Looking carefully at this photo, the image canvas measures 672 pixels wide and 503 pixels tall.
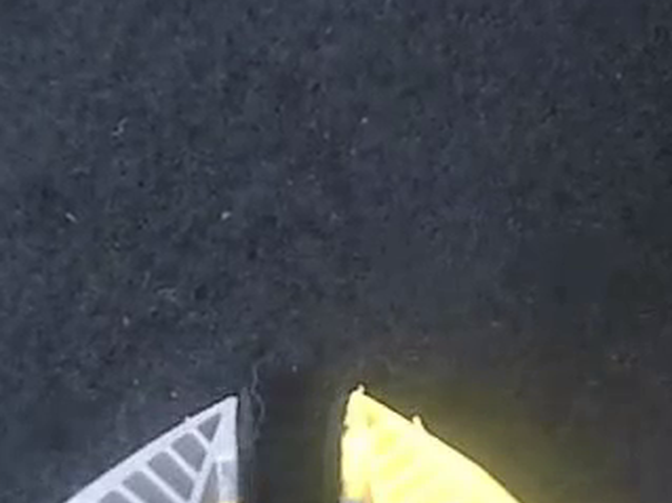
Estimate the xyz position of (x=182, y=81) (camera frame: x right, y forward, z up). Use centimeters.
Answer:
(-2.0, 12.7, 2.2)

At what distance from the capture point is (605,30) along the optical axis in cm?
13.4

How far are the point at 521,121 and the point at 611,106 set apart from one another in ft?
0.04

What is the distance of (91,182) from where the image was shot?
0.13 metres

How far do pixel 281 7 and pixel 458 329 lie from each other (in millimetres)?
50

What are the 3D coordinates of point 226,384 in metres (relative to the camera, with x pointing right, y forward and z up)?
(-0.015, 0.129, -0.018)

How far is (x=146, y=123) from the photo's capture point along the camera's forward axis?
12.6 cm

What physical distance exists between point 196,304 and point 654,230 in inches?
2.56

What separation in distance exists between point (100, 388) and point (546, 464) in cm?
6.3

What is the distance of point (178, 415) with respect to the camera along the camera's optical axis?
0.418 ft

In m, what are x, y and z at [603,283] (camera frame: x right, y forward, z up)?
(0.038, 0.135, -0.004)

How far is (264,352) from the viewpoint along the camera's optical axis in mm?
130

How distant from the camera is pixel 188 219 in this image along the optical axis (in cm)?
12.8

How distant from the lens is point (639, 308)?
0.14 meters

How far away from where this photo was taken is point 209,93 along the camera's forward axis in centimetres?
12.7

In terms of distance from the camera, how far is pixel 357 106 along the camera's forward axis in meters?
0.13

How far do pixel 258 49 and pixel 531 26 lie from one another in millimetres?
38
